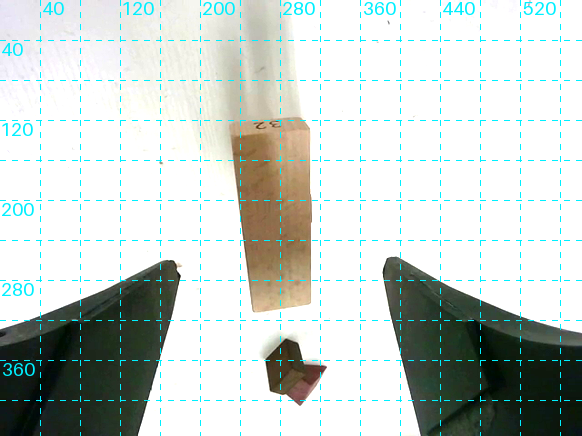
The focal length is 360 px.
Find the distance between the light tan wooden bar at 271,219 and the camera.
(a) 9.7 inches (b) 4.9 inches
(b)

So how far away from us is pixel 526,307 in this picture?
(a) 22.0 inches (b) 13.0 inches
(b)

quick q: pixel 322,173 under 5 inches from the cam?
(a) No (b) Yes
(a)

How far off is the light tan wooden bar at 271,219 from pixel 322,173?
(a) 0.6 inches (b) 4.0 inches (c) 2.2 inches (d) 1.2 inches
(b)

